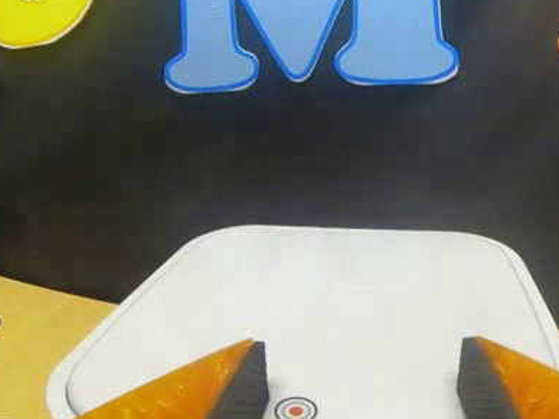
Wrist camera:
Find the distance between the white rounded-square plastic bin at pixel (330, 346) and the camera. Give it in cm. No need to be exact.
17 cm.
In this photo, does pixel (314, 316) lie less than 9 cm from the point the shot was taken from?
Nope.
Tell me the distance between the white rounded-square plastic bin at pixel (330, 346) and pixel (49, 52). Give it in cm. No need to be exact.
55 cm.
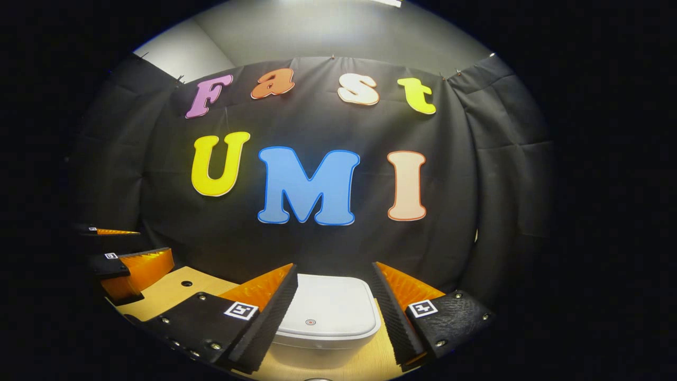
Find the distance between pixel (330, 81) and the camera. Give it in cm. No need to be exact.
58 cm.
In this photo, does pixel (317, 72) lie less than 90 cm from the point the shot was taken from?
Yep.
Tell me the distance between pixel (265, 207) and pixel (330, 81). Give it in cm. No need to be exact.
64 cm.
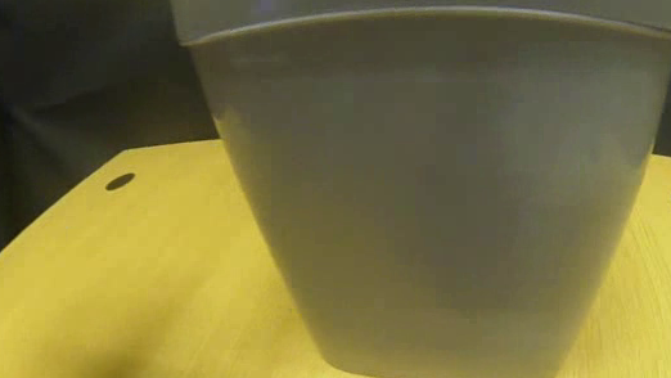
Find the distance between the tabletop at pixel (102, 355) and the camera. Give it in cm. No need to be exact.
29 cm.
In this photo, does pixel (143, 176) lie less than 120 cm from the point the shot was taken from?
Yep.
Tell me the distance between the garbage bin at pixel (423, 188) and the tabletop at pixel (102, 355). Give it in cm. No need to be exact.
32 cm.
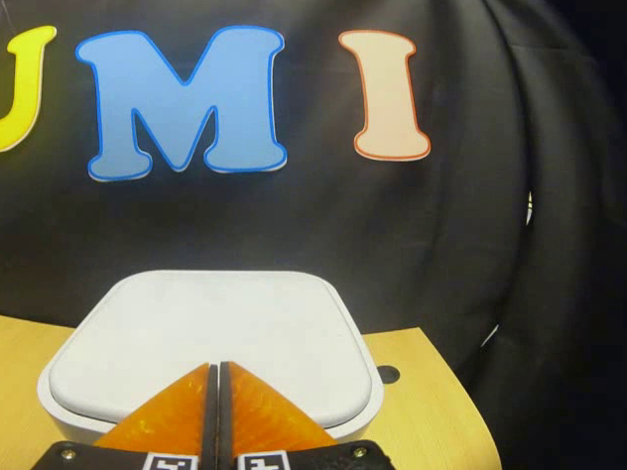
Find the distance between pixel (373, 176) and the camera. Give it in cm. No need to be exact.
56 cm.
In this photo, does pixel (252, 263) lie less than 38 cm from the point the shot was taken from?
Nope.
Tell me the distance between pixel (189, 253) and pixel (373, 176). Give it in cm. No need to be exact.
36 cm.
